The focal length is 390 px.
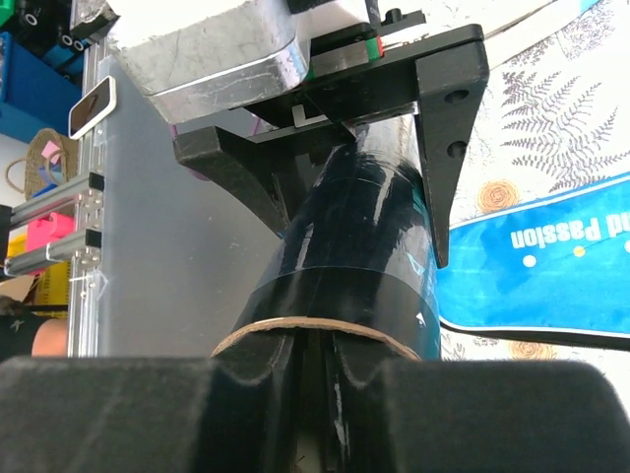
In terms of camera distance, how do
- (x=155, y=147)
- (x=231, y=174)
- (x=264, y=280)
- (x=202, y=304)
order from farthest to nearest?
(x=155, y=147) > (x=202, y=304) > (x=231, y=174) > (x=264, y=280)

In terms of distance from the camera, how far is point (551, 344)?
0.338m

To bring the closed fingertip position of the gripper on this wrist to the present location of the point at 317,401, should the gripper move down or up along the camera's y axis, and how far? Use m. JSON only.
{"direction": "down", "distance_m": 0.023}

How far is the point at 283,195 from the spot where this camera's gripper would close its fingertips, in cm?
6.1

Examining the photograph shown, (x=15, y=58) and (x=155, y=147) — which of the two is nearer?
(x=155, y=147)

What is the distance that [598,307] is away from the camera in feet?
1.030

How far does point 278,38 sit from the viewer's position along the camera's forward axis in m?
0.083

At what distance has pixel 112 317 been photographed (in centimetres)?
62.1

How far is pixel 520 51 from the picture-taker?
40.2cm

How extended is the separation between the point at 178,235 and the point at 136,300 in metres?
0.126

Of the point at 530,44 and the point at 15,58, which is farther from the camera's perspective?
the point at 15,58

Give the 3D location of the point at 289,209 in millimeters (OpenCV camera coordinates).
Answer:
(-13, -16, 196)

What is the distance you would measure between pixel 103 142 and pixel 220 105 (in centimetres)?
75.2

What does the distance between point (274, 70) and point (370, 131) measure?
0.424 ft

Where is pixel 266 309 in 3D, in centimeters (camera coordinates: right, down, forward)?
(-1.3, 1.8, 10.2)

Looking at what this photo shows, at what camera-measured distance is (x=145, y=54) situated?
3.33 inches

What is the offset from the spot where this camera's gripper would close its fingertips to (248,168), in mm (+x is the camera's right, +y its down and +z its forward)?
(-27, -50, 15)

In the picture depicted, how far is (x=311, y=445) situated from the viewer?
99 mm

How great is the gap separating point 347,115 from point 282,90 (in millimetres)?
85

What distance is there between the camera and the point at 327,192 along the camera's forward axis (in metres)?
0.164

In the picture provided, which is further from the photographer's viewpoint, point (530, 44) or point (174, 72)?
point (530, 44)

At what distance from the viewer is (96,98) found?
752mm

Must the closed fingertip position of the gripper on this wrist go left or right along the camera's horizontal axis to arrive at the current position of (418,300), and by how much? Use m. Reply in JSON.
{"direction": "right", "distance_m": 0.032}

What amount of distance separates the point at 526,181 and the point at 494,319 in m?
0.139

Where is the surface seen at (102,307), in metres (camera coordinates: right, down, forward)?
(-0.353, 0.111, 0.637)

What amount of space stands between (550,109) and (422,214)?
0.995ft

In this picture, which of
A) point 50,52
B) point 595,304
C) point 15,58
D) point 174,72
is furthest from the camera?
point 50,52
